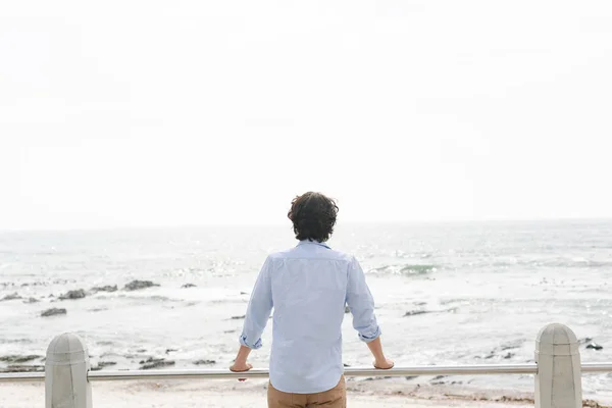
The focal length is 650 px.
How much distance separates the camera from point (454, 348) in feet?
65.8

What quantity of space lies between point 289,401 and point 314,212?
75cm

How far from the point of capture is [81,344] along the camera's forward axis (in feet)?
11.9

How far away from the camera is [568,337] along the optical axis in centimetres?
352

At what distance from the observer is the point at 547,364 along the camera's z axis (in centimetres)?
356

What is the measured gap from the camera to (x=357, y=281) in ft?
8.53

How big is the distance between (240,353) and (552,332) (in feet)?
5.77

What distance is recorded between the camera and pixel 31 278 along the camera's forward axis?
5584 centimetres

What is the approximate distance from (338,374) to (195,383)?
1221 centimetres

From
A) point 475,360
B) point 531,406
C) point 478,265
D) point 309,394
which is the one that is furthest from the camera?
point 478,265

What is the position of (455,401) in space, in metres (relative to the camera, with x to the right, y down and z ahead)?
(2.78, 3.68, 12.19)

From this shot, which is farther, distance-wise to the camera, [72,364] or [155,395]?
[155,395]

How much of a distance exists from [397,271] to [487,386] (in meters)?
40.6

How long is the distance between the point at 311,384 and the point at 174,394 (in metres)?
11.5

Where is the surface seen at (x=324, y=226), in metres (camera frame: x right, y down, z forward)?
(0.08, 0.09, 2.64)

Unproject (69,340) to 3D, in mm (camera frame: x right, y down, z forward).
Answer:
(-1293, 746, 3582)

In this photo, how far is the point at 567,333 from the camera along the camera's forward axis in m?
3.52

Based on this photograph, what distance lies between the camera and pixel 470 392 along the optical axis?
13.0 m

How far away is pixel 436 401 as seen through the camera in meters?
12.1

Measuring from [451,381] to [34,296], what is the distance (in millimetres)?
34608

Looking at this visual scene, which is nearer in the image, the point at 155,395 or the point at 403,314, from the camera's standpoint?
the point at 155,395

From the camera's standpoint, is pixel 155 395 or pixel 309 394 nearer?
pixel 309 394

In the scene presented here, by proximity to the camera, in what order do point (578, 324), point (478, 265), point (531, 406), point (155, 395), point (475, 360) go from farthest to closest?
point (478, 265) → point (578, 324) → point (475, 360) → point (155, 395) → point (531, 406)
